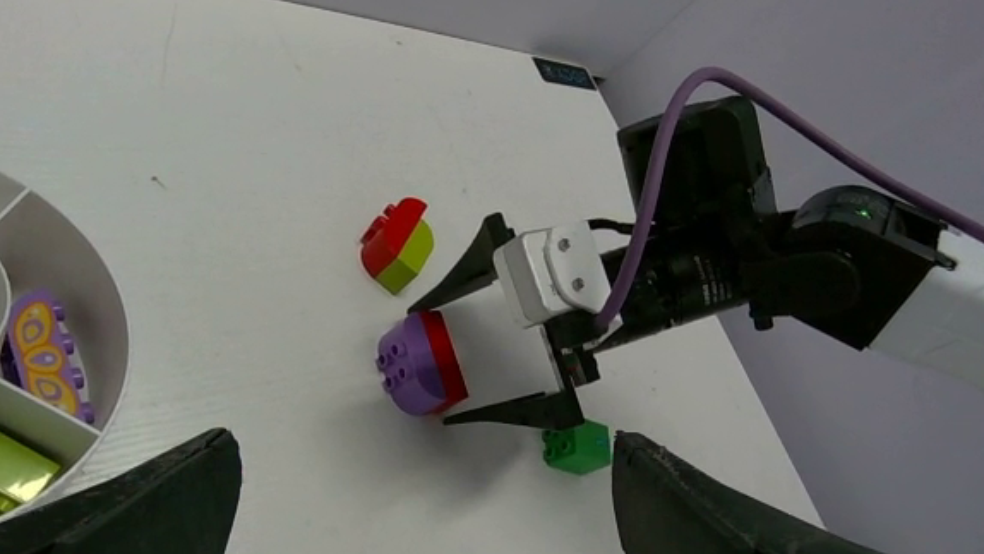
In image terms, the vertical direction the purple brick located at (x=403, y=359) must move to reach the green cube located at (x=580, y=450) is down.
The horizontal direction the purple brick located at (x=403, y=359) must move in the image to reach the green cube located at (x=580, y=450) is right.
